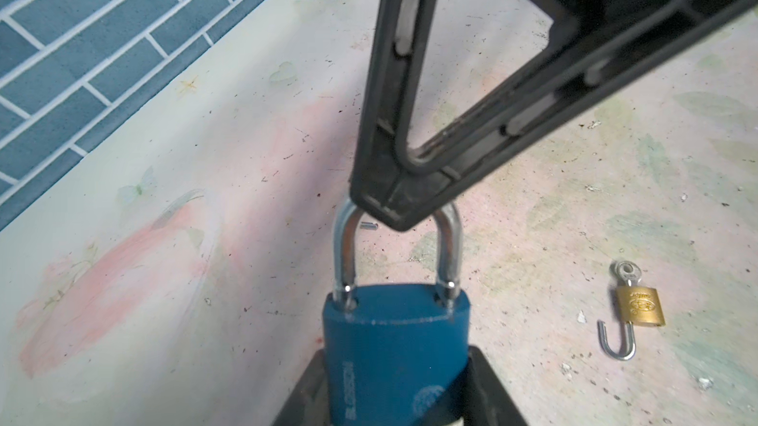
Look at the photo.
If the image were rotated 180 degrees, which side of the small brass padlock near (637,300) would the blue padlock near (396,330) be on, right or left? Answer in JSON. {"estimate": "right"}
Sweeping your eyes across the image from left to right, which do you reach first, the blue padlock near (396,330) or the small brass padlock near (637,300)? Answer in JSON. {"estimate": "the blue padlock"}
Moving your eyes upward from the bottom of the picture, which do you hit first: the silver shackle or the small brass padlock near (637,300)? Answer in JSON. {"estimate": "the small brass padlock"}
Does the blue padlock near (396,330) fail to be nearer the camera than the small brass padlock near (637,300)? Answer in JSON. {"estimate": "no"}
